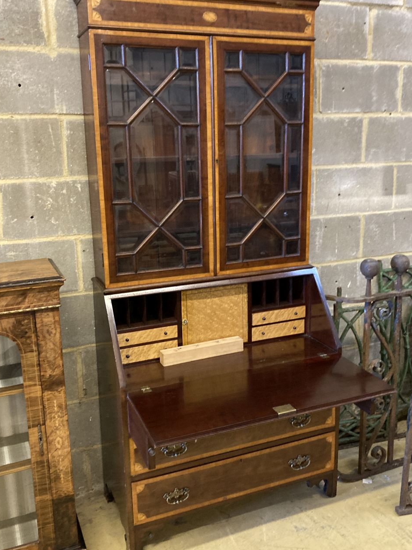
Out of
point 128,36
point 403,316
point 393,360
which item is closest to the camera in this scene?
point 128,36

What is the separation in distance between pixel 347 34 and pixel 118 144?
123 cm

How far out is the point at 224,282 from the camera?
1.93 m

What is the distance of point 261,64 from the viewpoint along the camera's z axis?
185 centimetres

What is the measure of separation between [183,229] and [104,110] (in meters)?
0.48

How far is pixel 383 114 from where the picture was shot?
2.45 meters

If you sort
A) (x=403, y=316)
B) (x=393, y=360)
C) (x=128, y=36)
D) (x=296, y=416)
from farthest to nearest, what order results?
(x=403, y=316)
(x=393, y=360)
(x=296, y=416)
(x=128, y=36)

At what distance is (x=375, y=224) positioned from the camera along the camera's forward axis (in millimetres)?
2552

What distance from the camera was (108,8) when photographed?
5.26ft

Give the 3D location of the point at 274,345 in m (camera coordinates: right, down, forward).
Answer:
(0.28, 0.29, 2.15)

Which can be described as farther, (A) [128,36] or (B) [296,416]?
(B) [296,416]

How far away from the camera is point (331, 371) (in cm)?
193

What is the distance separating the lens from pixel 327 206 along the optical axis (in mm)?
2418

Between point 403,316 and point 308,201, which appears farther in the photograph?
point 403,316

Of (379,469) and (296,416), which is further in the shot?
(379,469)

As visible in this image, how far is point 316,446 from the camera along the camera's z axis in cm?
206

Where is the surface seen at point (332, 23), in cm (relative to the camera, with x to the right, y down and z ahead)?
(55, -108, 224)

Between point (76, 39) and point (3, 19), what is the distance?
0.24 meters

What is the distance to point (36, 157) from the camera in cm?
189

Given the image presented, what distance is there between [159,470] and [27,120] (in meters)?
1.31

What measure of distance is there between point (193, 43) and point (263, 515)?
1.79 m

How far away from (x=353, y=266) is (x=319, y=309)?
511mm

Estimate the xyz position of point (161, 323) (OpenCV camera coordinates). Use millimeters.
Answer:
(-166, 182, 1974)
